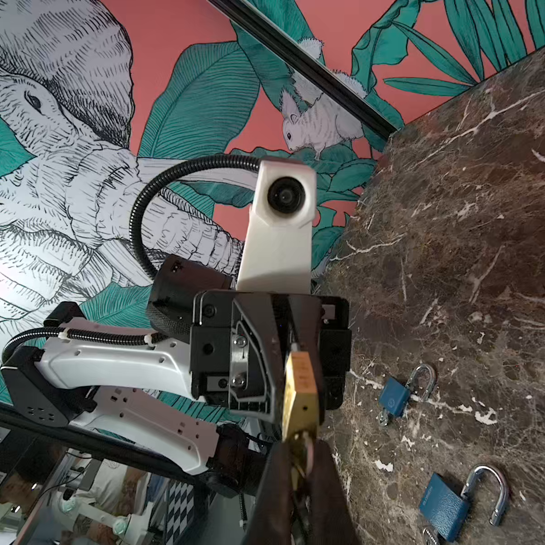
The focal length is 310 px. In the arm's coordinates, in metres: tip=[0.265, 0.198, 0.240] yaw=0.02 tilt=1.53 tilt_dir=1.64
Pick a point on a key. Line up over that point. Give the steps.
Key: pixel (301, 451)
Spot straight below the gripper: right of the picture
Error right in the picture ≈ 0.009 m, ignoring height (the point only appears left of the landing spot because of the viewpoint)
Error up in the picture ≈ -0.005 m
Picture right, in the arm's axes = (cos(yaw), sin(yaw)) = (cos(0.02), sin(0.02)) = (1.000, 0.020)
Picture up, in the arm's axes = (-sin(yaw), cos(yaw)) = (-0.020, 1.000)
Move = error right × picture right + error up × picture up = 0.009 × (1.000, 0.020) + (-0.005) × (-0.020, 1.000) = (0.009, -0.005) m
Goal = tip + move = (0.265, 0.198) + (0.009, -0.005) = (0.274, 0.193) m
Distance to move = √(0.009² + (-0.005)²) = 0.010 m
Lined up already (within 0.02 m)? 0.010 < 0.02, so yes
